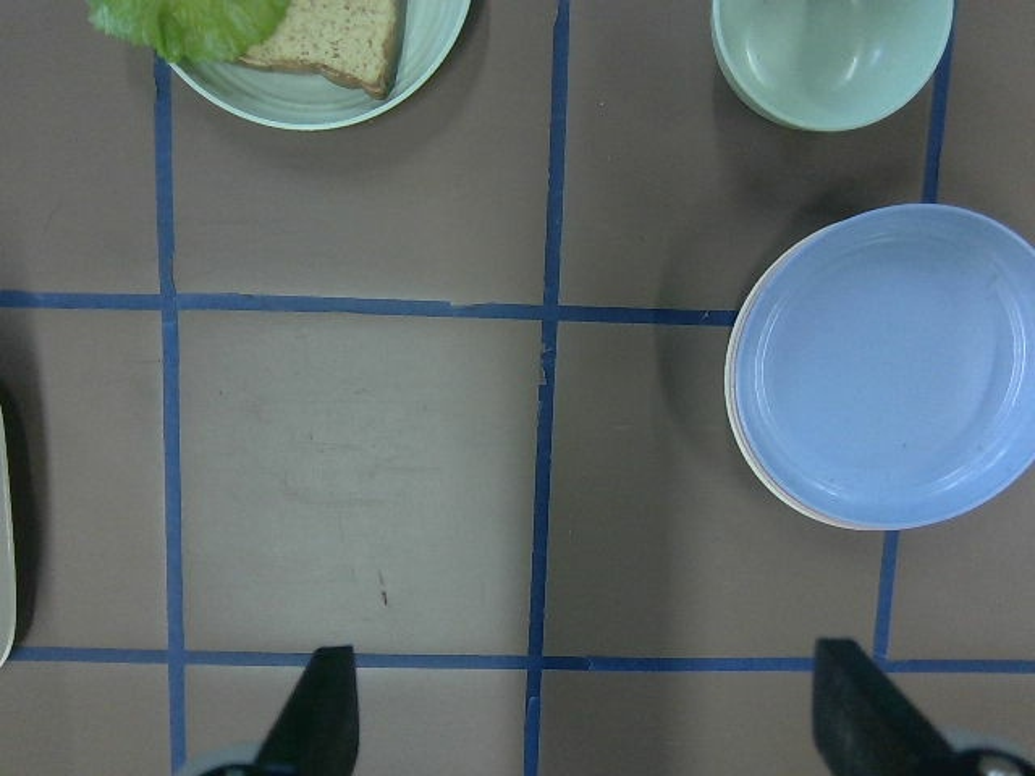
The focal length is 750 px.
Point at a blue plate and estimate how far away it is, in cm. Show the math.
Location: (882, 356)
Edge pixels: (880, 210), (880, 527)
Span in the image = 527 - 210 = 317 px
Actual span ≈ 20.1 cm
Distance from the camera = focal length * actual span / span in the image = 750 * 20.1 / 317 = 47.6 cm
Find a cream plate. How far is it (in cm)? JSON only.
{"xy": [282, 101], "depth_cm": 45.3}
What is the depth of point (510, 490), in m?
0.500
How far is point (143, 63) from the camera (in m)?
0.456
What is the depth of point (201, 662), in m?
0.509
